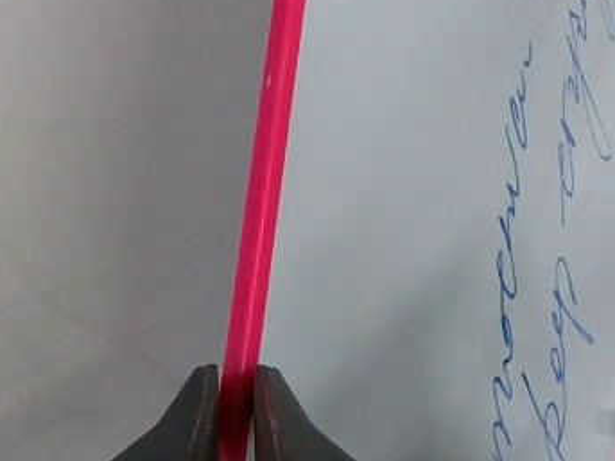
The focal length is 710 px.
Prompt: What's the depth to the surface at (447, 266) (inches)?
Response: 8.5

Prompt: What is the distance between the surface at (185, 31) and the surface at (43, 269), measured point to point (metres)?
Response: 0.133

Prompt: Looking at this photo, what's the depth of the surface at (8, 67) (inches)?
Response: 12.5

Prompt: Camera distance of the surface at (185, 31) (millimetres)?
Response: 345

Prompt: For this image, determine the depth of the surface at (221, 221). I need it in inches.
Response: 13.1

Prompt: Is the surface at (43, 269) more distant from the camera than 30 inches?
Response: nope

